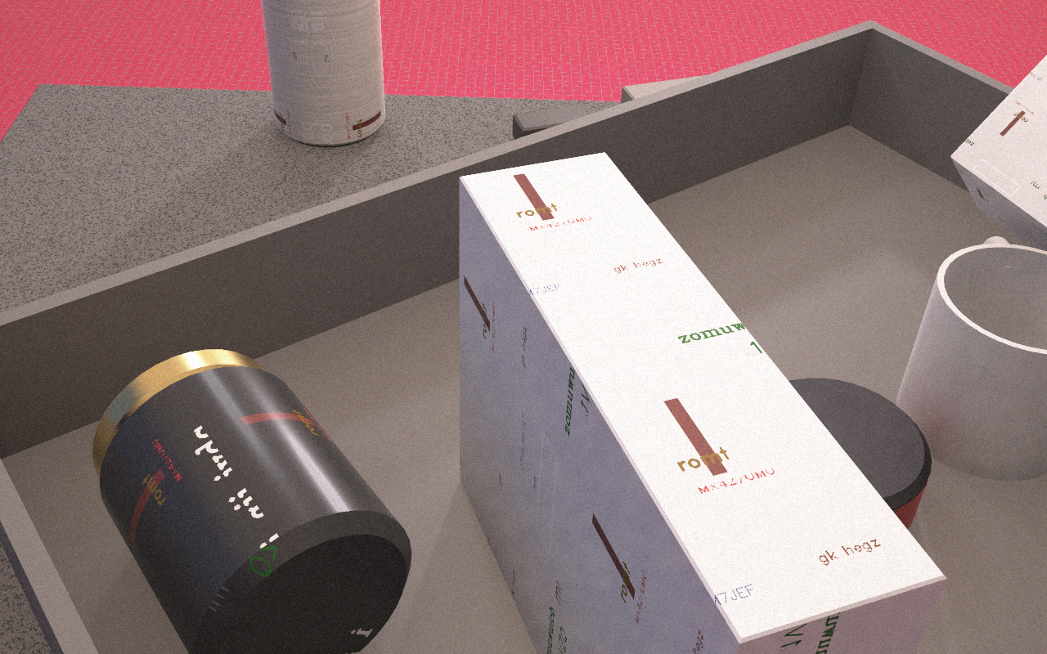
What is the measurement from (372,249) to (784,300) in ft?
0.756

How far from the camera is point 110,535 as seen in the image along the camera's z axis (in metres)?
0.498

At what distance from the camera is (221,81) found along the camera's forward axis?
2.416 meters

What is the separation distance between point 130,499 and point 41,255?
28.2 cm

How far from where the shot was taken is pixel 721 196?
72.3cm

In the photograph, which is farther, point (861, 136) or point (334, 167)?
point (861, 136)

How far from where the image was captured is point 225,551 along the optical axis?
39.2 centimetres

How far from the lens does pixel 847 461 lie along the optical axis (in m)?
0.318

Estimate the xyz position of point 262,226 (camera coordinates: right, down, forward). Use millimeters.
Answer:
(-126, -49, 556)

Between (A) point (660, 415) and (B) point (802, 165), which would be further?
(B) point (802, 165)

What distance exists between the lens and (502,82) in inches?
96.55

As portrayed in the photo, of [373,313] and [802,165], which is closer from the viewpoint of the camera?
[373,313]

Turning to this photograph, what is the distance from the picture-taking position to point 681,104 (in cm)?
68.1

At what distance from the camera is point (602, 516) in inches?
13.70

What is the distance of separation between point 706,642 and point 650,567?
0.105 feet

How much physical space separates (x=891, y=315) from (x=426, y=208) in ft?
0.862

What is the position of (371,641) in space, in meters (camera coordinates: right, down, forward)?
(-0.061, 0.126, 0.461)
